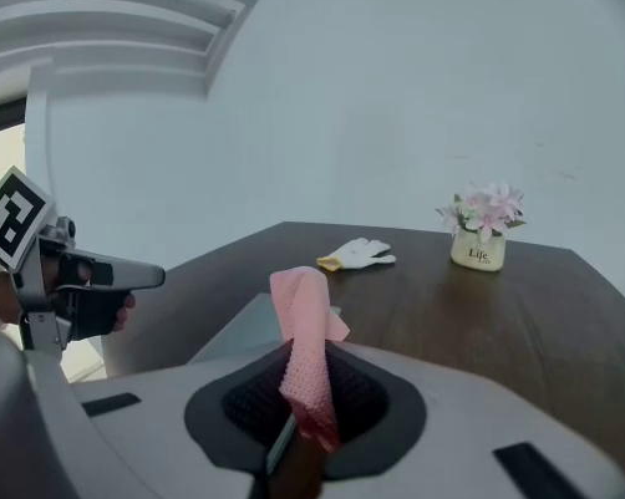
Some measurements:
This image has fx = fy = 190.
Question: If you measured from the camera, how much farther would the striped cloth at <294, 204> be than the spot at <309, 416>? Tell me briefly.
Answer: I don't see a striped cloth.

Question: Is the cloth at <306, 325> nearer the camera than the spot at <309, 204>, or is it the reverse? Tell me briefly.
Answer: The cloth at <306, 325>, it seems.

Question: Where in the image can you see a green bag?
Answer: I can't find the green bag in this picture.

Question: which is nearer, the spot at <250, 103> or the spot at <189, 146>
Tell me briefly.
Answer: Pretty sure it's the spot at <250, 103>.

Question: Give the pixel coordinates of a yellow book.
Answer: I can't tell, because I don't see any yellow book.

